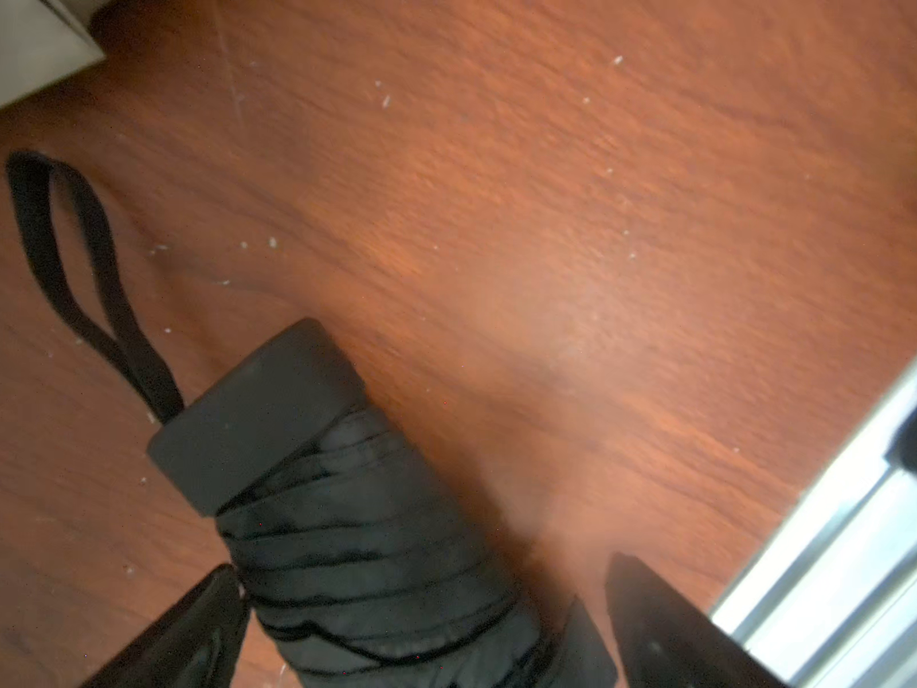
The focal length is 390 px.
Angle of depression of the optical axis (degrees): 77
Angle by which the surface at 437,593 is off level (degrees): 32
